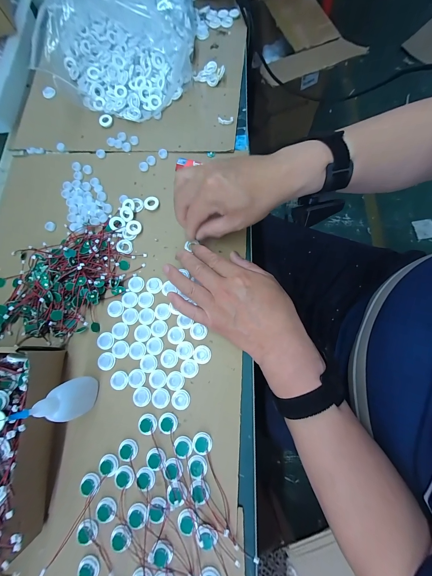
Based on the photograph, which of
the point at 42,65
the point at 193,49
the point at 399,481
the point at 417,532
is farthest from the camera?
the point at 193,49

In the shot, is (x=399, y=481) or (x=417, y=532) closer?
(x=417, y=532)

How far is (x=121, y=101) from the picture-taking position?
39.8 cm

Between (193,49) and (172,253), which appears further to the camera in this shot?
(193,49)

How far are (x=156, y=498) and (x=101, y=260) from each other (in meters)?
0.304

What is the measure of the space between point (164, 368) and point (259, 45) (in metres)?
1.445

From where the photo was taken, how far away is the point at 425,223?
104.3cm

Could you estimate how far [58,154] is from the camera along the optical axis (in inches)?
15.78

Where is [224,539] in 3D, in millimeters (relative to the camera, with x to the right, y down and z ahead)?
(9, 264, 241)

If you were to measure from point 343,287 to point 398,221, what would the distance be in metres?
0.908

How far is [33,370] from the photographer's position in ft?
0.873

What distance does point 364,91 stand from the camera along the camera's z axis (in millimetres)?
1270

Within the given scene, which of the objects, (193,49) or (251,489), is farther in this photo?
(193,49)

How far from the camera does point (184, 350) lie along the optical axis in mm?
302

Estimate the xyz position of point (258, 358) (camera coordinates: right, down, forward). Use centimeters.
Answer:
(5.2, 8.6, 27.9)

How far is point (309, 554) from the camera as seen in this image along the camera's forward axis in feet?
1.947

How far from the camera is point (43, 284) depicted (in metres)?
0.318

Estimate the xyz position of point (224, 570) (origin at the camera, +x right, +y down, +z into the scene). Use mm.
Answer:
(9, 299, 243)

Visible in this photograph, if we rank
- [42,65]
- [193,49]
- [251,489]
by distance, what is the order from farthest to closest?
[193,49] → [42,65] → [251,489]

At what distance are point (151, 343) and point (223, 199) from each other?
0.669 feet

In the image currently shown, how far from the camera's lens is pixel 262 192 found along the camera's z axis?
0.851 feet

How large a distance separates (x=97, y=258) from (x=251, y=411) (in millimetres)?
295

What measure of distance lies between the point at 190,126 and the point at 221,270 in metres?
0.279
